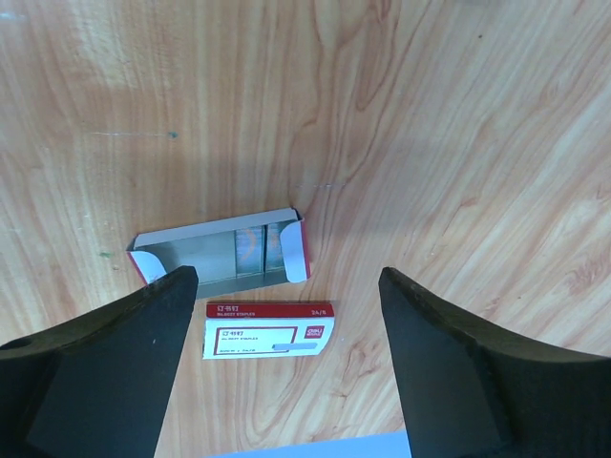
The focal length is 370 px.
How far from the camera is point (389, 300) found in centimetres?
13.2

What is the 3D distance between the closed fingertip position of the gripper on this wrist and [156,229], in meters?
0.058

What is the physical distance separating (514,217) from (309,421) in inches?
9.69

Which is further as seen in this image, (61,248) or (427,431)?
(61,248)

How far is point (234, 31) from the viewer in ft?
0.360

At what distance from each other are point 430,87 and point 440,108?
0.034 feet

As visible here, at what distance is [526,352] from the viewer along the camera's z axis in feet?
0.215

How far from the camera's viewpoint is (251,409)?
0.288 meters

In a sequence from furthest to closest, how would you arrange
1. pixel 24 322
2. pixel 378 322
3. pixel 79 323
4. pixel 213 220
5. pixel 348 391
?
pixel 348 391, pixel 378 322, pixel 24 322, pixel 213 220, pixel 79 323

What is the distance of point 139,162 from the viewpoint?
0.133 m

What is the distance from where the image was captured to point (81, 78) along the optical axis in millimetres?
111

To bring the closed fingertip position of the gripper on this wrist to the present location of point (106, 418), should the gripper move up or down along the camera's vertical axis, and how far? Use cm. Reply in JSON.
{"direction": "down", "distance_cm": 2.3}

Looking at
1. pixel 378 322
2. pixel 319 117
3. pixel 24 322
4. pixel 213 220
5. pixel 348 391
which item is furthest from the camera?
pixel 348 391

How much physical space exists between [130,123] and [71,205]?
0.144 feet

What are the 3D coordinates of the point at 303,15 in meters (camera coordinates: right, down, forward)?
(0.000, -0.063, 0.110)

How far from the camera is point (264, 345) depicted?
20.5 centimetres

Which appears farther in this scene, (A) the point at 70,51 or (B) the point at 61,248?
(B) the point at 61,248

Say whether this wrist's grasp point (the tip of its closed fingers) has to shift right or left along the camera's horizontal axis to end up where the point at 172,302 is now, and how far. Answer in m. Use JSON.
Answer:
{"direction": "left", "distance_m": 0.037}

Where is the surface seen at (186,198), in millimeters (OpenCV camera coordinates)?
(-46, -11, 147)

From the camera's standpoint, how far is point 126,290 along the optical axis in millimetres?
175

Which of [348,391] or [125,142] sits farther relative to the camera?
[348,391]

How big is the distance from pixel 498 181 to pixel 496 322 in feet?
0.443

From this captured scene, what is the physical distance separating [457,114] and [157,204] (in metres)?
0.122

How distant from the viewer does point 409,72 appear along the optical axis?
0.127 m

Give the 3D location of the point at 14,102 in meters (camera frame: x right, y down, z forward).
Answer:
(-0.088, -0.038, 0.112)

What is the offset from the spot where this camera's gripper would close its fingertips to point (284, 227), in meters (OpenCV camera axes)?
(-0.001, -0.019, 0.008)

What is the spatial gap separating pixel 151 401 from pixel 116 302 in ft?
0.099
